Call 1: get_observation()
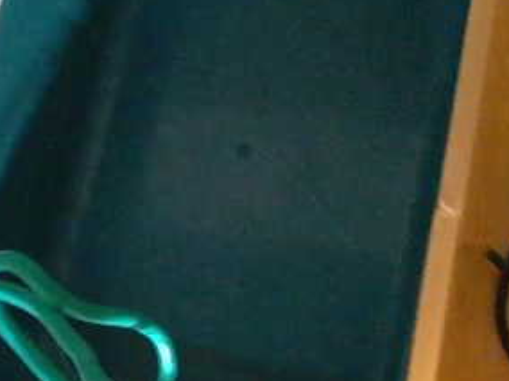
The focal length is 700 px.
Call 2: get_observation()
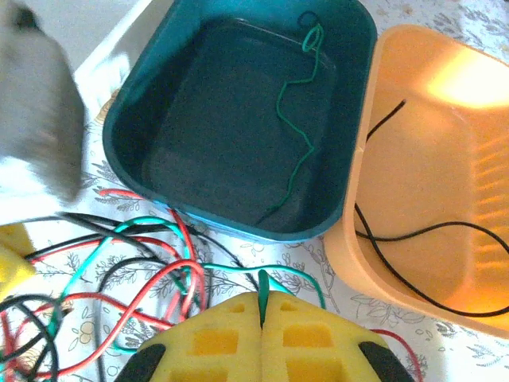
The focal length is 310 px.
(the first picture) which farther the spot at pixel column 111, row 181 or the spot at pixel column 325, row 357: The spot at pixel column 111, row 181
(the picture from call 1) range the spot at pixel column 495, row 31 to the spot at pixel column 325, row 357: 114 millimeters
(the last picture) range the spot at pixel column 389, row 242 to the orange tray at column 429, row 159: 104 millimeters
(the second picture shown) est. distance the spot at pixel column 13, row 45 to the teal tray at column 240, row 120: 221 millimeters
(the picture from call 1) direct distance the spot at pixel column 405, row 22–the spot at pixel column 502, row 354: 122 millimeters
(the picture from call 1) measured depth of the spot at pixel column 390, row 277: 240 millimeters
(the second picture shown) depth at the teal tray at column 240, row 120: 281 millimeters
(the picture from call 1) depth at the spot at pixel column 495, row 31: 189 millimeters
